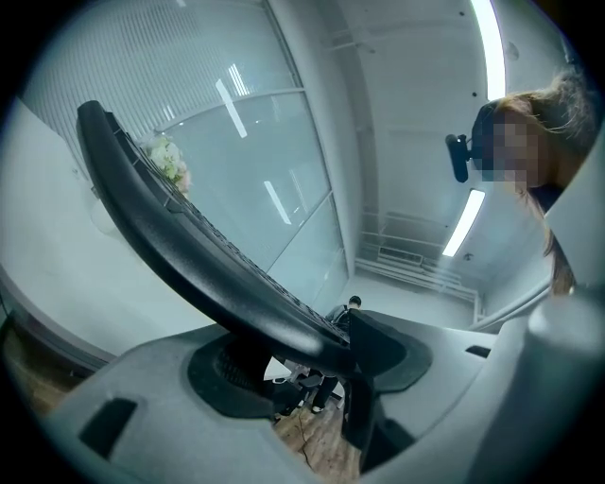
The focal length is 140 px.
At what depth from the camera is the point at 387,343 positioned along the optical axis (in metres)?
0.05

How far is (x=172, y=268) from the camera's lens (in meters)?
0.04
